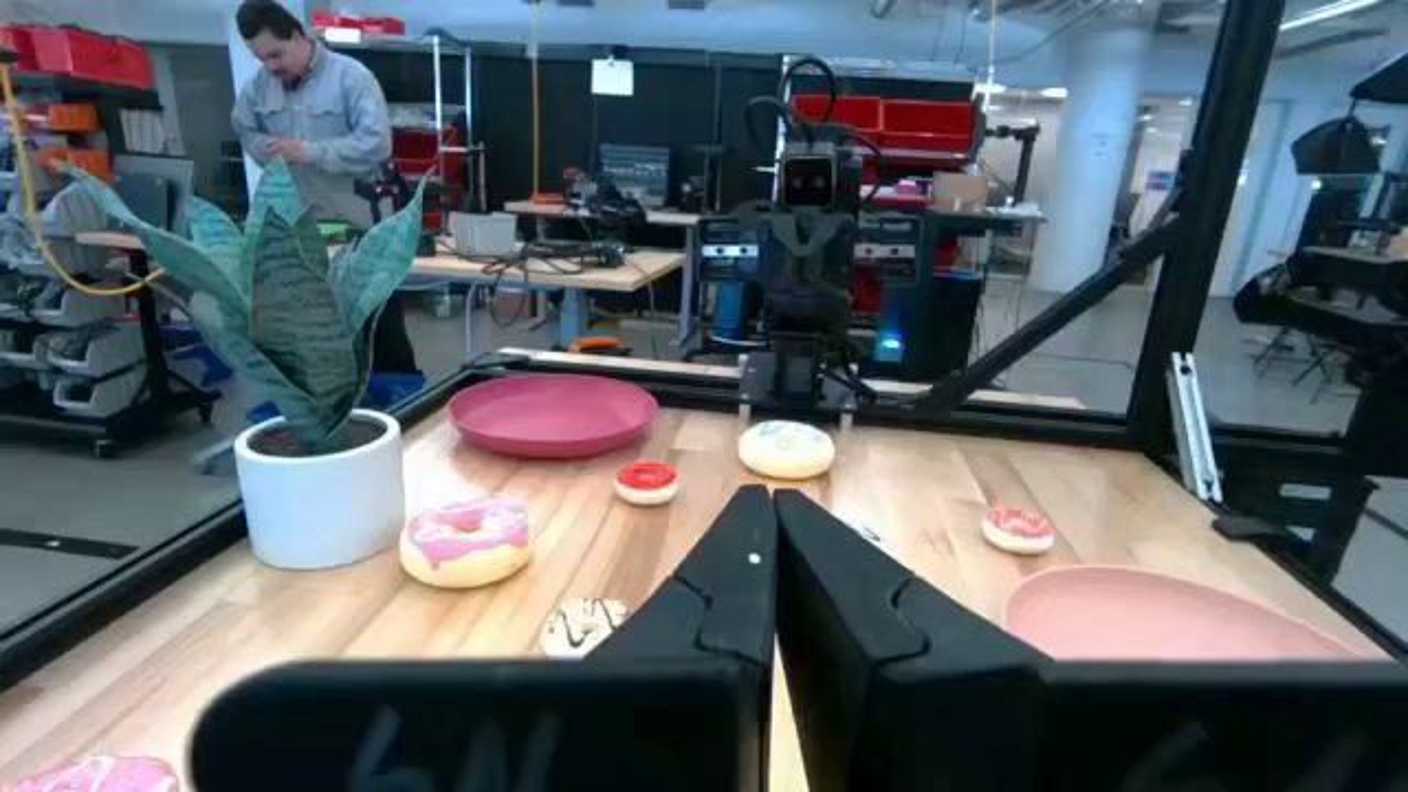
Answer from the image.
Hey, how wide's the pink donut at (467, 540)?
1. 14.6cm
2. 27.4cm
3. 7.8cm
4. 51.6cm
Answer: 3
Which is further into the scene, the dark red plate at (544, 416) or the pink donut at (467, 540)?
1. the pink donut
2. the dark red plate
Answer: 2
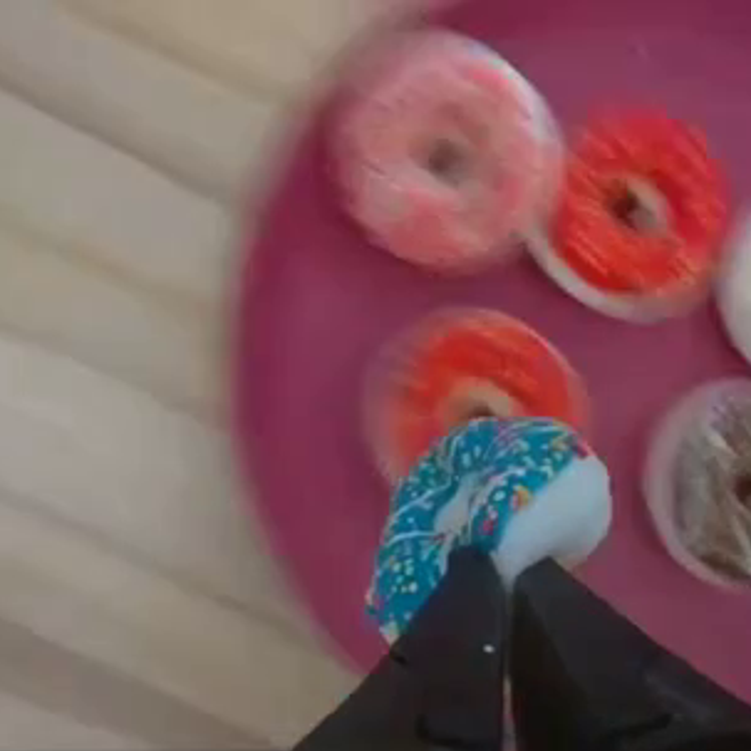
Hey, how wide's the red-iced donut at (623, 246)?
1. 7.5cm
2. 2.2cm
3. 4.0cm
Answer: 3
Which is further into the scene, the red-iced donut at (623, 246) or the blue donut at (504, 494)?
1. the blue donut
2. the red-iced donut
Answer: 2
